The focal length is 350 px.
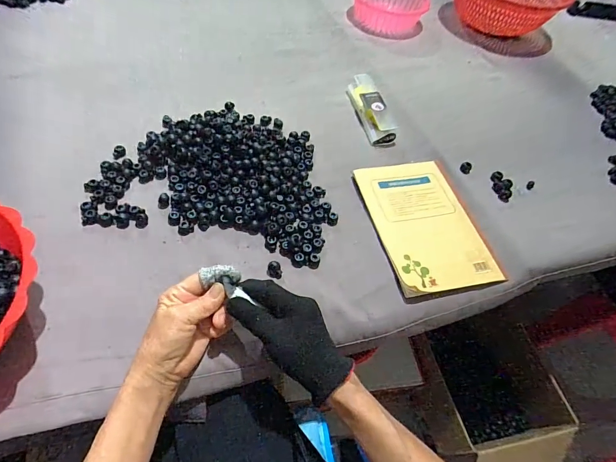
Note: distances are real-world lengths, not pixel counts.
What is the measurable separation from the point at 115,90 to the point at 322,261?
48.5 centimetres

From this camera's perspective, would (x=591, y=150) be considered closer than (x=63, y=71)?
No

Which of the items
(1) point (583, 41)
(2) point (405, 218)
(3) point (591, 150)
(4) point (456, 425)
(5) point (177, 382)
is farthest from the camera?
(1) point (583, 41)

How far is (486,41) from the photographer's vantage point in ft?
2.98

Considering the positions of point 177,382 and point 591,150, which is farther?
point 591,150

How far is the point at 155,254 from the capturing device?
0.42 metres

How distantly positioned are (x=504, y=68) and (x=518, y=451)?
0.86m

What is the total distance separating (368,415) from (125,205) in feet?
1.23

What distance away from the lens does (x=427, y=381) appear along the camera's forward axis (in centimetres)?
77.6

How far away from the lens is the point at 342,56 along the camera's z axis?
732mm

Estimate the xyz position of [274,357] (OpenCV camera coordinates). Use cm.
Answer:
(-3.3, 11.8, 32.9)

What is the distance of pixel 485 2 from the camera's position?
85.7 centimetres

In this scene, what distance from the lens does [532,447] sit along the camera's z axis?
0.82 m

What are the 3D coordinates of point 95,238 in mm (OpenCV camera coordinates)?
(-269, 9, 424)

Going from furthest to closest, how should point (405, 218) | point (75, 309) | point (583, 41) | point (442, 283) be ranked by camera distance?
point (583, 41), point (405, 218), point (442, 283), point (75, 309)

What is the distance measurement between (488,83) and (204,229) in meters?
0.68

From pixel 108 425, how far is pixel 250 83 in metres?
0.59

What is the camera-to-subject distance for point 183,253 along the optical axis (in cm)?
42.5

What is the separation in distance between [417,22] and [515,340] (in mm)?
767

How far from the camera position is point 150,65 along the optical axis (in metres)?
0.66

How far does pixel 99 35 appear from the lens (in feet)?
2.24

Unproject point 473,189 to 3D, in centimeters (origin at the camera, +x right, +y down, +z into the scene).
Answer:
(24.9, -6.3, 55.7)

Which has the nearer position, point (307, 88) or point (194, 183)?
point (194, 183)
